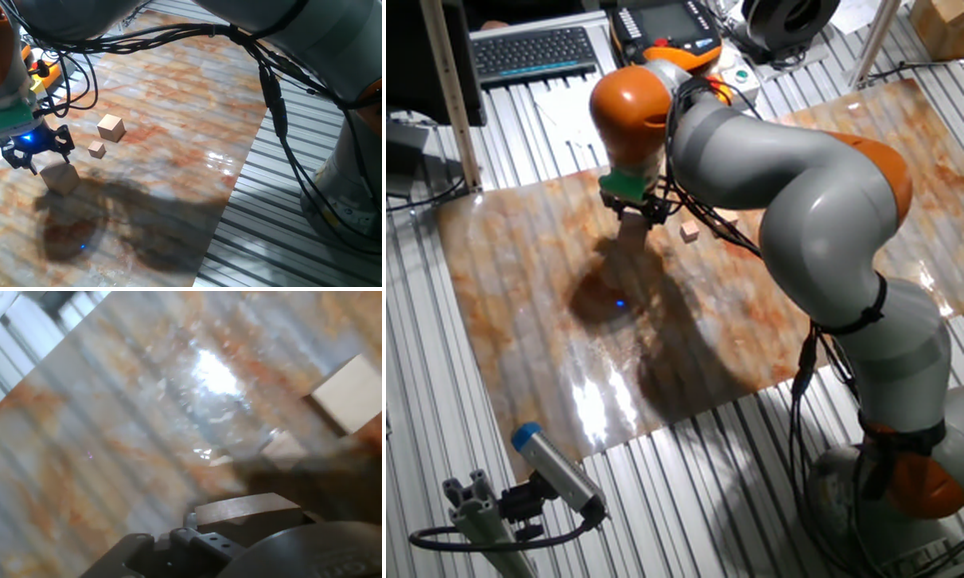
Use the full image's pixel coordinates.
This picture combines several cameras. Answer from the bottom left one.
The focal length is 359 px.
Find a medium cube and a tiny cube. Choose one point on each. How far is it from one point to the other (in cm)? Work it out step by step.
Medium cube: at (352, 392), depth ≈ 30.4 cm
Tiny cube: at (284, 447), depth ≈ 32.7 cm
Difference across the image ≈ 6.9 cm
Depth difference = 32.7 - 30.4 = 2.3 cm
Straight-line distance = √(difference across the image² + depth difference²) = √(6.9² + 2.3²) = 7.3 cm
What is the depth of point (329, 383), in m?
0.305
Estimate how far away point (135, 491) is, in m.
0.373
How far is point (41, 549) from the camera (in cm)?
38.5
